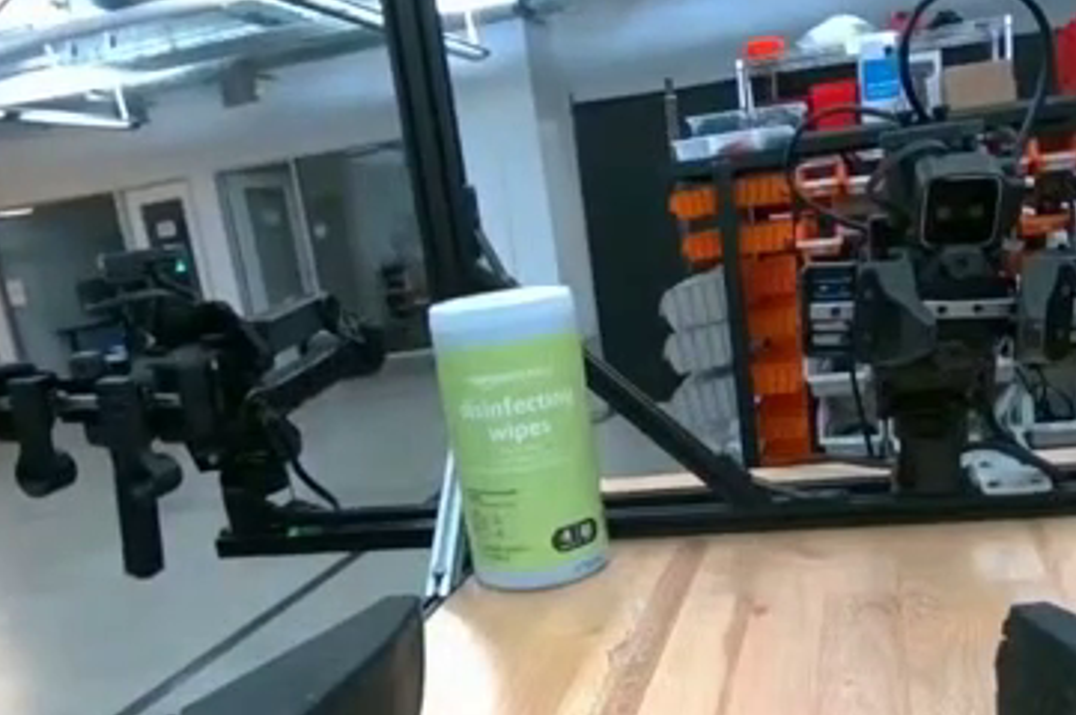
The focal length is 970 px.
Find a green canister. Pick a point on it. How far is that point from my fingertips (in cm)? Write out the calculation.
Where the fingertips would meet: at (703, 633), depth ≈ 10.9 cm
Green canister: at (508, 356), depth ≈ 66.3 cm
Forward = object depth - fingertip depth = 66.3 - 10.9 = 55.4 cm
Right of the fingertips ≈ -8.0 cm
Down from the fingertips ≈ -9.6 cm
Straight-line distance = sqrt(forward^2 + right^2 + down^2) = sqrt(55.4^2 + (-8.0)^2 + (-9.6)^2) = 56.8 cm
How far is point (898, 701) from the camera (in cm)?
49.0
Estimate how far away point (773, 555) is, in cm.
70.9
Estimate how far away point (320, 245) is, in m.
5.64
